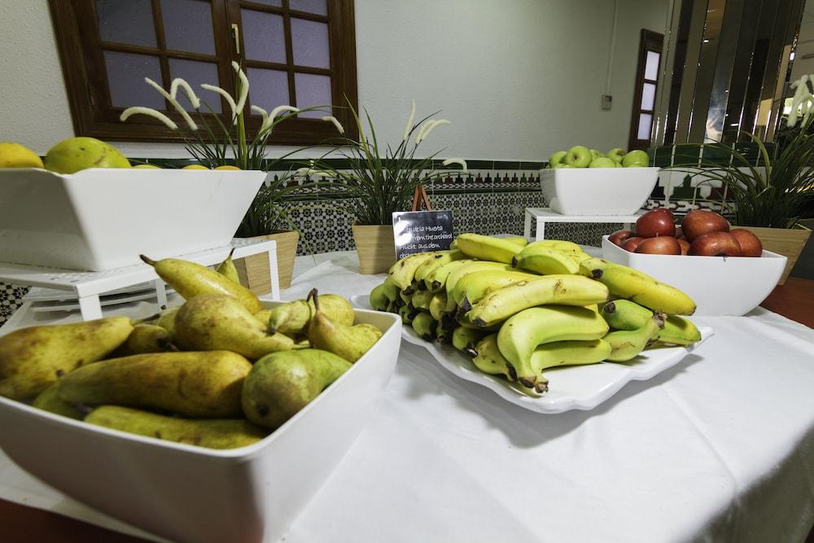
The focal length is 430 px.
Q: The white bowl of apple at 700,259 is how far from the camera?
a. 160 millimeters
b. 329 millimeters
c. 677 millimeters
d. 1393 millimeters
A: c.
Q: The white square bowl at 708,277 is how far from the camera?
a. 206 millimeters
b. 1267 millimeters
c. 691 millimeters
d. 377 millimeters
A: c.
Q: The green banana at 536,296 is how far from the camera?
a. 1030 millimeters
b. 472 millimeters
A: b.
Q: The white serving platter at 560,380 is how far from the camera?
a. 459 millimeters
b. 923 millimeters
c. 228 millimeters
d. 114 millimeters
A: a.
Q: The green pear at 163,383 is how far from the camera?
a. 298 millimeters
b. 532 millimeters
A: a.
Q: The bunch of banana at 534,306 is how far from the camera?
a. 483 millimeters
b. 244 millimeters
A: a.
